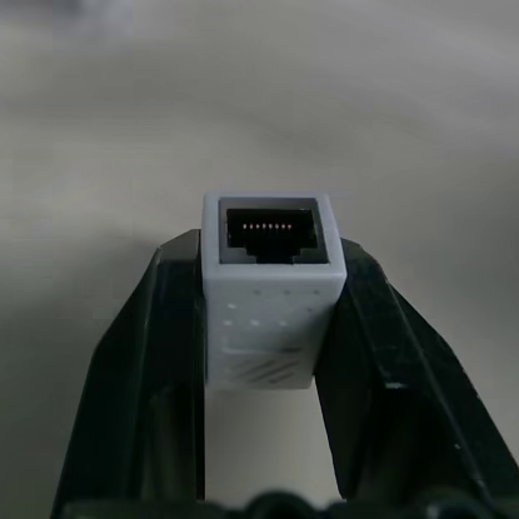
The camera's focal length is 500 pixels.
In this image, is the white coupler at (264,282) narrower than 0.042 m? True or false?

true

Work out how long the white coupler at (264,282) is. Give it in metres. A rough figure will do.

0.03 m end to end.

Estimate the distance from the camera to the white coupler at (264,282). Give it in metres. A rough figure will do.

Somewhere near 0.07 m.

